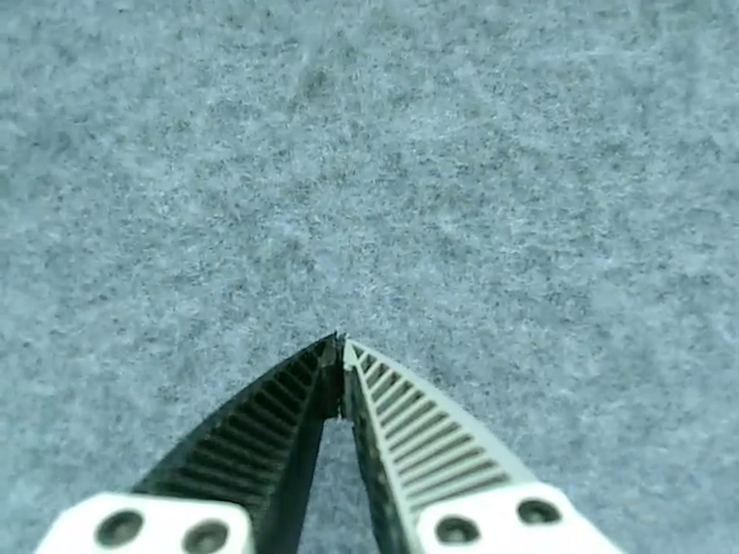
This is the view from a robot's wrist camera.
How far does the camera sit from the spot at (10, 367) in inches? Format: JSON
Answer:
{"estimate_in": 5.4}
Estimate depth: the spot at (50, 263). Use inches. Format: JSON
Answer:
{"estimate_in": 5.4}
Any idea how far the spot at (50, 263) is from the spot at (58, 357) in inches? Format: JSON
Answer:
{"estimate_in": 1.0}
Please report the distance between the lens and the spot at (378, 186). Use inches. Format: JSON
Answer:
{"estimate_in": 5.4}
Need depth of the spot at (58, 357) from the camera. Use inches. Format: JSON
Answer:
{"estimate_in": 5.4}
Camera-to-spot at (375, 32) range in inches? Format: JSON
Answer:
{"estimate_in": 5.5}
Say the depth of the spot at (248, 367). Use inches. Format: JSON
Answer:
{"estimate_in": 5.3}
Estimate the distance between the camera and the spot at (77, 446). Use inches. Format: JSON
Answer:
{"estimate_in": 5.3}
